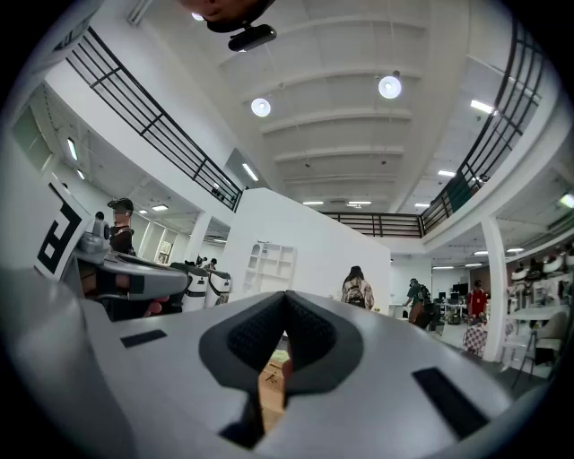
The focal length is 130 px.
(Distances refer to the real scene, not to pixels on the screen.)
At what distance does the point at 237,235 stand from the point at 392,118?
19.977 feet

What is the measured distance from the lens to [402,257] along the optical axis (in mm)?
3915

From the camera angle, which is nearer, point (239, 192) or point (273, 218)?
point (273, 218)

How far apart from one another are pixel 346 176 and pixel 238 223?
16.354ft

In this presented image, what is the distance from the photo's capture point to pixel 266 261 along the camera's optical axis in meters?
2.818

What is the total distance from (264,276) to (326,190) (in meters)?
5.569

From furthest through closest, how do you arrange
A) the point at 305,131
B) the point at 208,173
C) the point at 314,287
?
the point at 305,131, the point at 208,173, the point at 314,287

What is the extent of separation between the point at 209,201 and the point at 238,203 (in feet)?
3.868

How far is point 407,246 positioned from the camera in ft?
10.219

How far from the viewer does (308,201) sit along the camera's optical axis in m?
7.682

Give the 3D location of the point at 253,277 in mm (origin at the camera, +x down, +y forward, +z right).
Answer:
(1070, 2701, -710)

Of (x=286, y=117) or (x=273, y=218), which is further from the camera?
(x=286, y=117)

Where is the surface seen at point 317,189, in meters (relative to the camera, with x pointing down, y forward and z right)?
(-1.938, 6.842, 1.609)

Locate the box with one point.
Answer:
[271,381]

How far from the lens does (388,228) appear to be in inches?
143.05

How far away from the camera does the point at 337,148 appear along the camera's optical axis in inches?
185.09

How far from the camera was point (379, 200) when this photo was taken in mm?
6016

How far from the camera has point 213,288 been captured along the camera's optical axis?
2.425 metres
